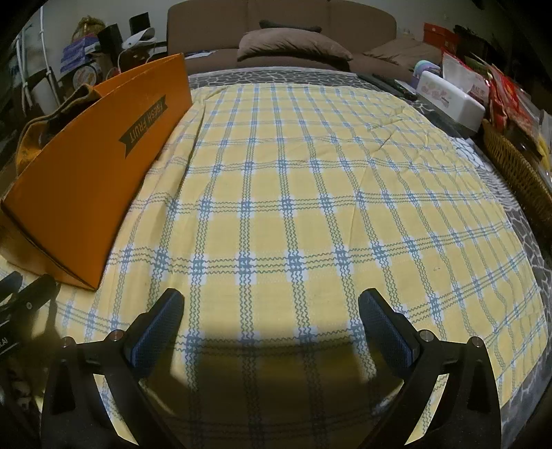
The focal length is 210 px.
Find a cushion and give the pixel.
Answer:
(293,45)

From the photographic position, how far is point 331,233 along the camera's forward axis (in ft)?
0.440

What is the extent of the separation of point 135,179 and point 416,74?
0.755 metres

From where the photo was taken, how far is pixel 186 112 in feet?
0.811

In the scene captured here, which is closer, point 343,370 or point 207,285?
point 343,370

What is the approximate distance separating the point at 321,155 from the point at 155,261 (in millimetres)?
164

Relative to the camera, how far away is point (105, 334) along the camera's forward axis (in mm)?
87

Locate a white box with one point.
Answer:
(449, 100)

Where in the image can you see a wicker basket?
(521,173)

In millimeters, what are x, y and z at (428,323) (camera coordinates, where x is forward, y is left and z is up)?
(93, -95, -56)

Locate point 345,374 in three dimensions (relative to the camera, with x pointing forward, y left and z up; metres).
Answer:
(0.082, -0.036, -0.071)

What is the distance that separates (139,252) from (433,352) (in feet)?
0.511

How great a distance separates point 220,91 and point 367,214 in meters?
0.335

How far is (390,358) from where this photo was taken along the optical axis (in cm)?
6.4

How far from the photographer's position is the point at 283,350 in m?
0.092

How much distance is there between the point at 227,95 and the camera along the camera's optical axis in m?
0.299

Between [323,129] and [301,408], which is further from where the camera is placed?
[323,129]

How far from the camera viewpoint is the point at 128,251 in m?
0.115

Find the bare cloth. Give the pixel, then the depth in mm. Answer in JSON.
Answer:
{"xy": [311, 193], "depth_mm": 156}

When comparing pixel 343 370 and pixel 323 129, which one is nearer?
pixel 343 370

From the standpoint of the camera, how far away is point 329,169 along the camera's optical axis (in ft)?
0.572
